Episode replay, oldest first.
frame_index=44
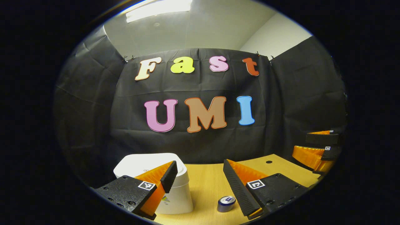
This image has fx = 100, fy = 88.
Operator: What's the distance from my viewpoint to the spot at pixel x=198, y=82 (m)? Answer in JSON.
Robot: {"answer_m": 0.787}
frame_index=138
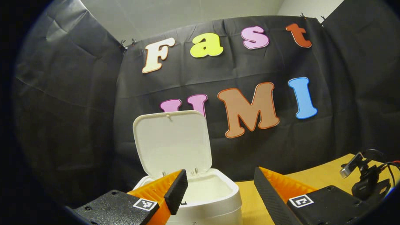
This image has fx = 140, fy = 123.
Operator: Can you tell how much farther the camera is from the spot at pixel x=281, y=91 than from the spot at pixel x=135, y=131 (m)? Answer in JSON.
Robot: {"answer_m": 0.351}
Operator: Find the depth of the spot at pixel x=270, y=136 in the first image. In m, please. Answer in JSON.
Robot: {"answer_m": 0.674}
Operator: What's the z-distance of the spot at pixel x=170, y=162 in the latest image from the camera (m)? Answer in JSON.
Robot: {"answer_m": 0.338}
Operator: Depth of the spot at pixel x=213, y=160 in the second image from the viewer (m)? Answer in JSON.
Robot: {"answer_m": 0.750}
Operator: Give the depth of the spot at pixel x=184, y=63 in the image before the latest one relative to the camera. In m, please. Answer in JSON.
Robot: {"answer_m": 0.805}
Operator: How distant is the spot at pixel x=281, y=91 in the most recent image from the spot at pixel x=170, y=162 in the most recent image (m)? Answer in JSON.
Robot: {"answer_m": 0.691}
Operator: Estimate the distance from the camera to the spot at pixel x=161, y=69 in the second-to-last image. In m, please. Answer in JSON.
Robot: {"answer_m": 0.787}
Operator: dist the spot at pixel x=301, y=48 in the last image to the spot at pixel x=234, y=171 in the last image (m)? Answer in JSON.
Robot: {"answer_m": 0.968}
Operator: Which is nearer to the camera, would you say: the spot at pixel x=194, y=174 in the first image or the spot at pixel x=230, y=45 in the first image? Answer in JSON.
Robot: {"answer": "spot at pixel x=194, y=174 in the first image"}
